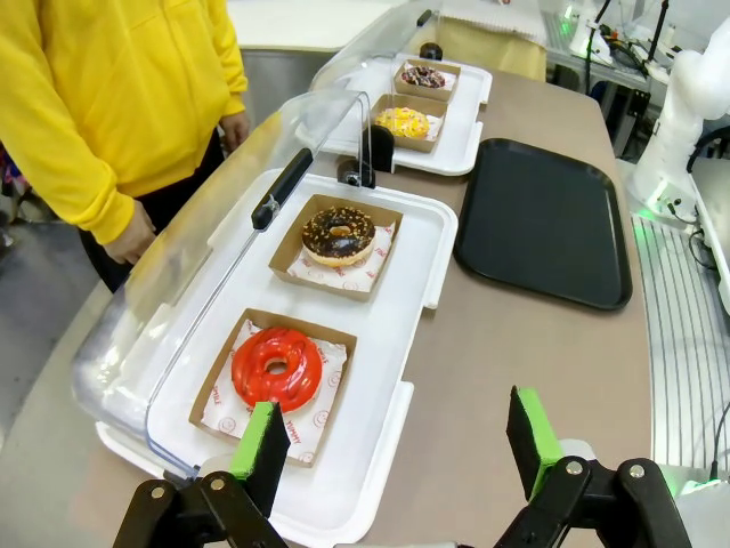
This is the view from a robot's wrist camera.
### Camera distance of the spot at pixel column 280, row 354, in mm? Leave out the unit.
405

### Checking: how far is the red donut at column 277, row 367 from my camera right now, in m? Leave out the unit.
0.407

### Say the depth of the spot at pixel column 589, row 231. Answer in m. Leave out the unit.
0.581

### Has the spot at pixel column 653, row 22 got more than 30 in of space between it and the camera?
yes

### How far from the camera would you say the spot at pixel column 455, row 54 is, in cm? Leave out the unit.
151.2

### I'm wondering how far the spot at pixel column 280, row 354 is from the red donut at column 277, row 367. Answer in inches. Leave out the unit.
0.5

